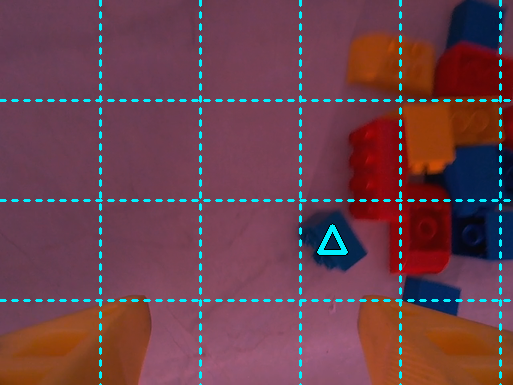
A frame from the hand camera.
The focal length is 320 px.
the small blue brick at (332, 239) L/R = right
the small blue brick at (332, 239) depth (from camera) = 181 mm
